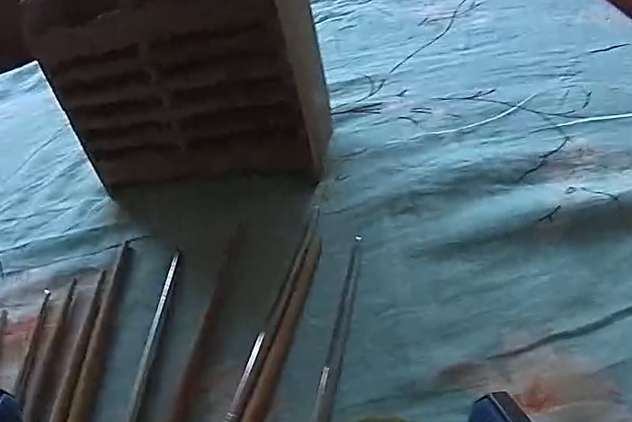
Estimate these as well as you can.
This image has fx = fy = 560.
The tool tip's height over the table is 69 mm.
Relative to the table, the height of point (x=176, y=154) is 23 mm.
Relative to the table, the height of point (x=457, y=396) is 0 mm.
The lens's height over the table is 177 mm.
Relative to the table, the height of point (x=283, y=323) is 0 mm.
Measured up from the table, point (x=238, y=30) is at 90 mm.
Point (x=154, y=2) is 112 mm above the table.
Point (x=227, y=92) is 57 mm above the table.
